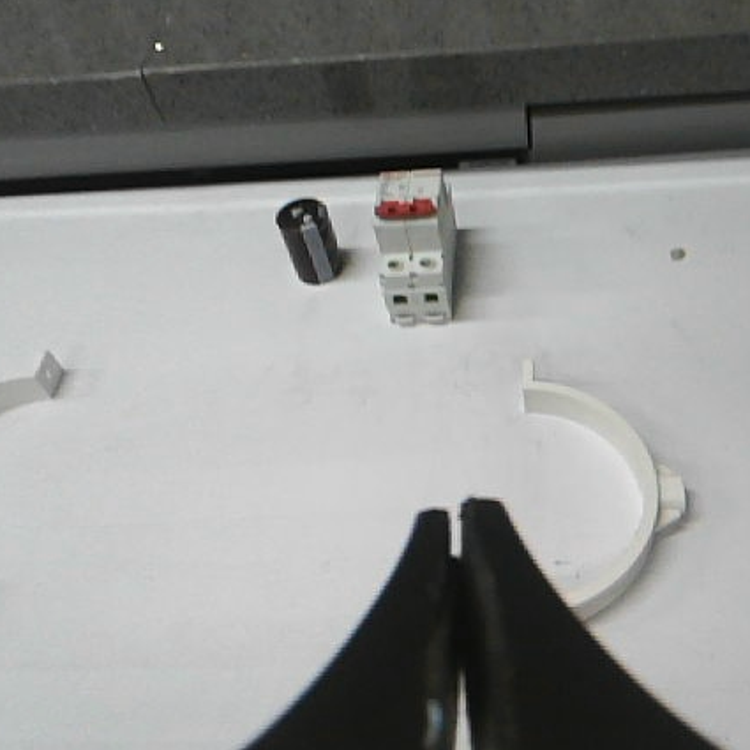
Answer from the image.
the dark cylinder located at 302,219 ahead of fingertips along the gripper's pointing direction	38.6 cm
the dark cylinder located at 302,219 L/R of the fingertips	left
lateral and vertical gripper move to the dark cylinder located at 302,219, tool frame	9.0 cm to the left and 4.0 cm down
